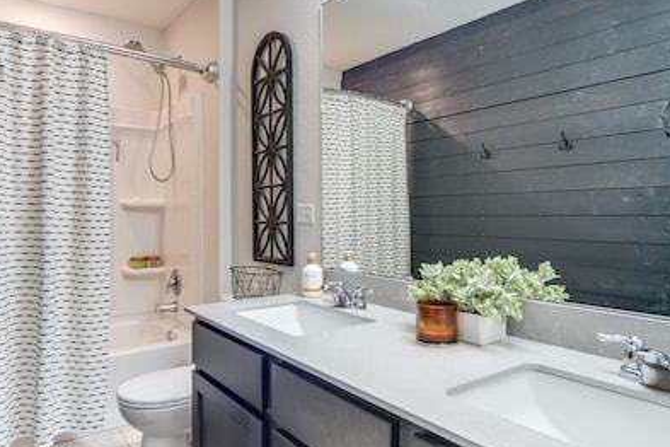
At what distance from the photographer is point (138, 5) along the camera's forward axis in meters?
2.94

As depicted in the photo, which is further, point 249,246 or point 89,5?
point 89,5

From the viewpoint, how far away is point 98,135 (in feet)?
7.13

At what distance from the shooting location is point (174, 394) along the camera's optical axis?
1786mm

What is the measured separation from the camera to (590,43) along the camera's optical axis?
44.0 inches

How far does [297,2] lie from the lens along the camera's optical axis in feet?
6.82

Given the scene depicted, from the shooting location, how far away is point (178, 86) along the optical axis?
3.12 metres

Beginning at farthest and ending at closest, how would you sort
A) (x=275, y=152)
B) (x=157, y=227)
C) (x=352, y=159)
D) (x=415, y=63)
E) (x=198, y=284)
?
(x=157, y=227)
(x=198, y=284)
(x=275, y=152)
(x=352, y=159)
(x=415, y=63)

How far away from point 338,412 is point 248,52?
6.77ft

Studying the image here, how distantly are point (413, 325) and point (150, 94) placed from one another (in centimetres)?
280

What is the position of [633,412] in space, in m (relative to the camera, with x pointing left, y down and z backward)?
(-0.54, 0.34, -0.85)

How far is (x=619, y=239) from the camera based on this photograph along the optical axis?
1.08 m

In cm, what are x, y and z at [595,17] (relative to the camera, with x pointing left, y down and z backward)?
(-62, -49, -111)

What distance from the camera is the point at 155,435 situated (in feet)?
6.03

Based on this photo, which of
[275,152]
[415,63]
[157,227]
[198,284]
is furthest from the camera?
[157,227]

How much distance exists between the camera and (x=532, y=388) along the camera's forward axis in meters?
0.98

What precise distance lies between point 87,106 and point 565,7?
203 centimetres

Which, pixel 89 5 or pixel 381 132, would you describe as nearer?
pixel 381 132

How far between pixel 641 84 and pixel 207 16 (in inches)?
95.0

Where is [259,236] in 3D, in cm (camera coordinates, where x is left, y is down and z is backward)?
(40, 6, -236)

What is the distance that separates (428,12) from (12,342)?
2221mm

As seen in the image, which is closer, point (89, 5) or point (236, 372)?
point (236, 372)

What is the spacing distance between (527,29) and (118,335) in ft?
9.79
